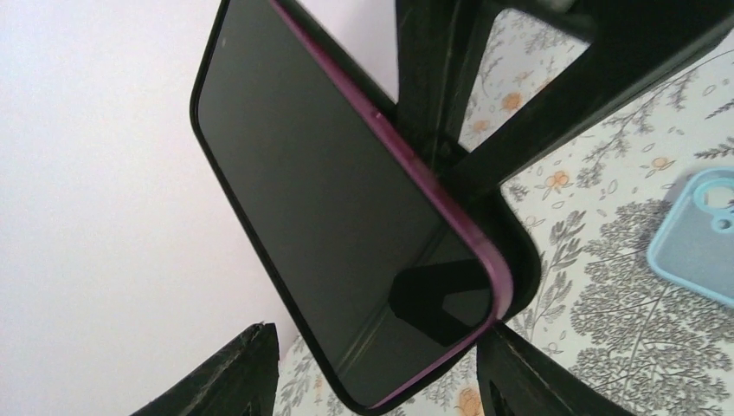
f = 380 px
The phone case located at (692, 246) is, relative to the gripper in this image, on the right.
Sliding the phone case located at (692, 246) over to the patterned table cover located at (638, 335) would move it in the image in this vertical direction: down.
From the camera's view, the hand is located, with respect to the patterned table cover located at (638, 335), on the left.
